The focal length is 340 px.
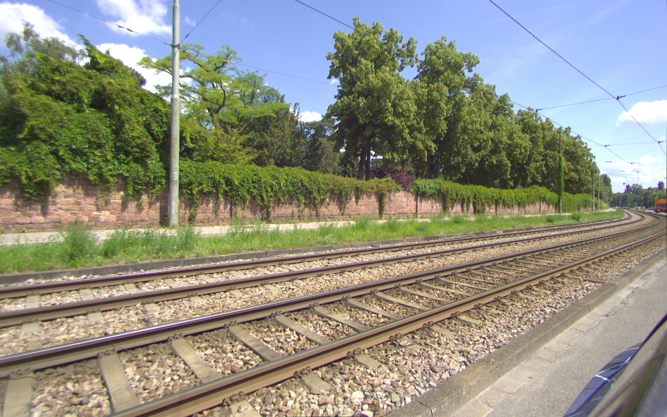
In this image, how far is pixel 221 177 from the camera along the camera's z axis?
1483cm

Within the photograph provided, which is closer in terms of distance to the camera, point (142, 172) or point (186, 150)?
point (142, 172)

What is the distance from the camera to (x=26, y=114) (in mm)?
10363

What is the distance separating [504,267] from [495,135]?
37106 mm

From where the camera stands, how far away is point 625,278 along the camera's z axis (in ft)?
21.7

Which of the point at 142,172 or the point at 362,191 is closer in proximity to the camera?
the point at 142,172

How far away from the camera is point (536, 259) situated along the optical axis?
9.71 m

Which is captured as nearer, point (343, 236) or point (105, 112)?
point (343, 236)

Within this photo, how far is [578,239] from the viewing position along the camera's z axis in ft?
49.3

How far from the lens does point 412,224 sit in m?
15.5

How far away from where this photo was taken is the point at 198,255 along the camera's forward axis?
25.9 feet

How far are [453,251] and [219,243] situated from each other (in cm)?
680

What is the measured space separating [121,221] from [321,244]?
758cm

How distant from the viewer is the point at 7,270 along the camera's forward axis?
19.4 feet

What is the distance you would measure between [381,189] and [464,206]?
39.6 ft

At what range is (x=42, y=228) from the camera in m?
11.0

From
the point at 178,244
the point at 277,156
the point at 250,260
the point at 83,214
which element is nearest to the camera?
the point at 250,260

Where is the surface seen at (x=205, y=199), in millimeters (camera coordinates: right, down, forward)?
(-5232, -204, 14606)

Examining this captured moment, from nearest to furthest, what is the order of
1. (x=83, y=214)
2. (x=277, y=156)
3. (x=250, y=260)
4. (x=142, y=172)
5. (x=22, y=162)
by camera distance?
(x=250, y=260), (x=22, y=162), (x=83, y=214), (x=142, y=172), (x=277, y=156)

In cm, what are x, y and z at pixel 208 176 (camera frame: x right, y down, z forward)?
(-501, -113, 1435)

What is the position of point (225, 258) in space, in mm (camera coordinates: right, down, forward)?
(-2452, 1225, 8179)

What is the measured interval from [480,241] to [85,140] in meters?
14.8

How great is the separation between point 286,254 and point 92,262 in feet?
14.0
